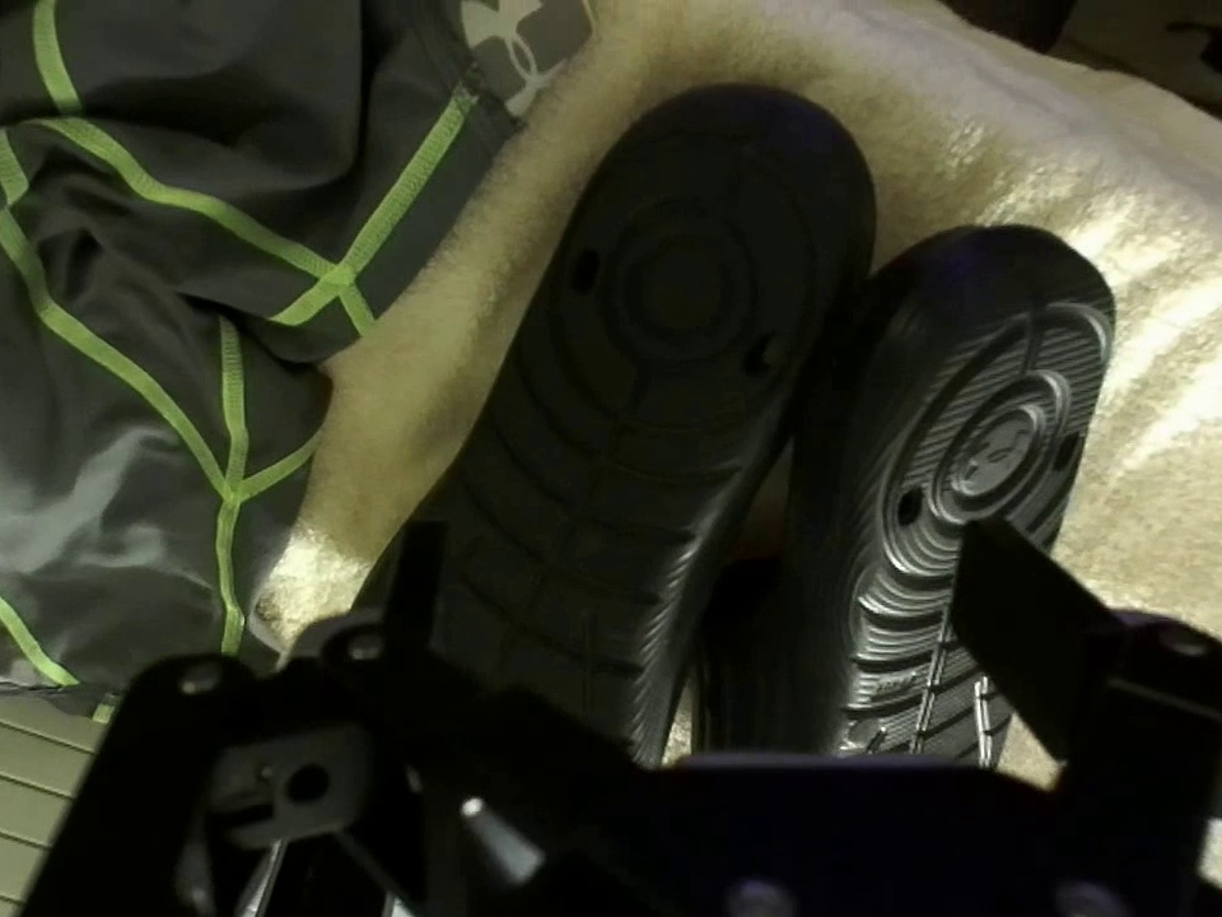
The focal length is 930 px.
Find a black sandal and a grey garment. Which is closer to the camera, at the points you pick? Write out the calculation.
Black sandal: pixel (654, 383), depth ≈ 24.6 cm
Grey garment: pixel (133, 434), depth ≈ 30.8 cm
Depths: 24.6 < 30.8
Closer to the camera: black sandal
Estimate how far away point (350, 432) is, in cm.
32.6
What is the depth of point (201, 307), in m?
0.285
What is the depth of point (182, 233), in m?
0.265
